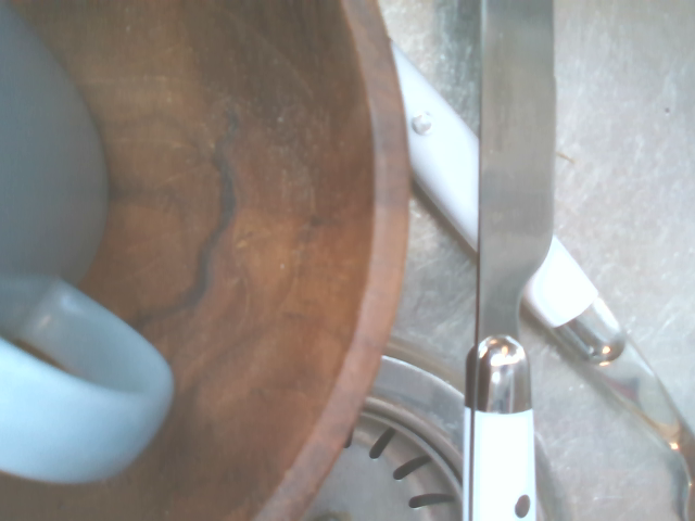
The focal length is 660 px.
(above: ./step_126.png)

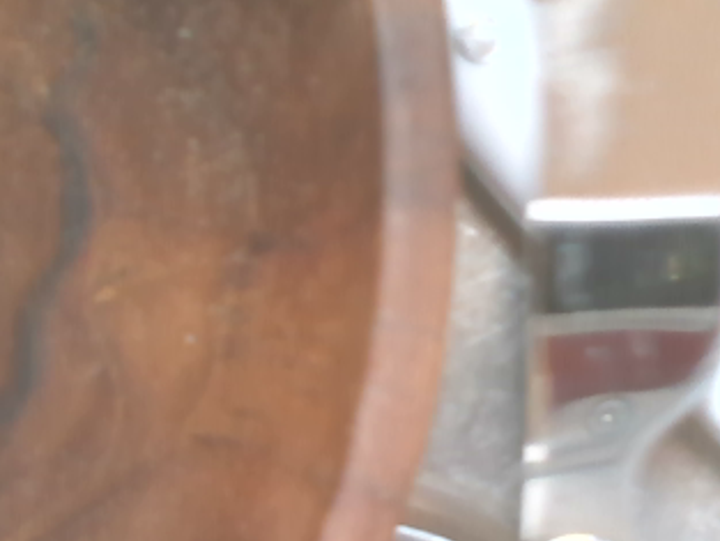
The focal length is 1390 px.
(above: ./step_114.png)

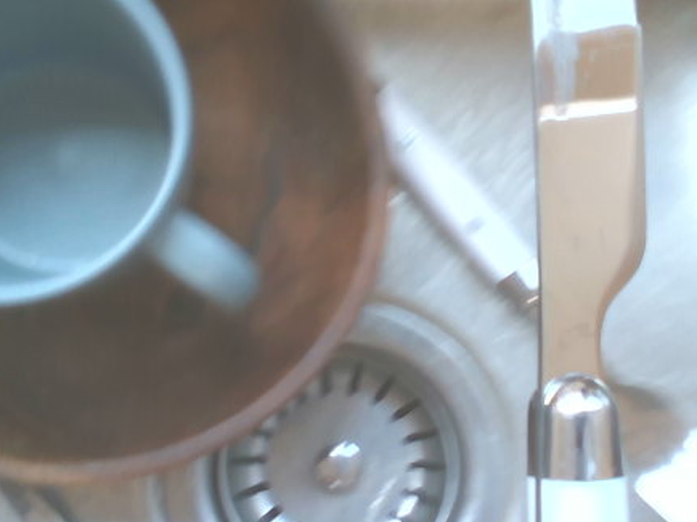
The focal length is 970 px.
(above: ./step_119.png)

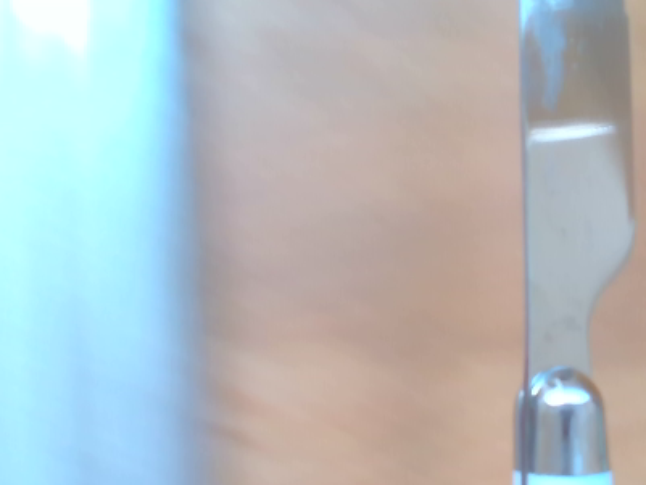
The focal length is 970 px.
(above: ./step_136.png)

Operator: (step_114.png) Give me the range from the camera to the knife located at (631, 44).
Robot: The knife located at (631, 44) sits about 0.157 m away.
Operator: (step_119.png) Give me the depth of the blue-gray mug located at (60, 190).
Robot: Estimated at 0.305 m.
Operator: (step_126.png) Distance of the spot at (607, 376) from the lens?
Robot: I'd estimate 0.160 m.
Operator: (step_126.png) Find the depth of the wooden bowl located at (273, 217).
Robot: Roughly 0.152 m.
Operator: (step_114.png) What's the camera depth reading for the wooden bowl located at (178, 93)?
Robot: Maybe 0.152 m.
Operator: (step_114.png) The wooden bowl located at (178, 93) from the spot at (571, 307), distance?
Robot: Straight line: 0.049 m.
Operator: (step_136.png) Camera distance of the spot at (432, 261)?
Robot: It's about 0.204 m away.
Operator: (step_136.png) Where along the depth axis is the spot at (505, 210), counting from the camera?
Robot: It's roughly 0.207 m from the lens.
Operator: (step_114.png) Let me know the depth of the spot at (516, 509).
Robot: Roughly 0.166 m.
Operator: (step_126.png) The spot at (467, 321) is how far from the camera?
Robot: About 0.165 m from the camera.
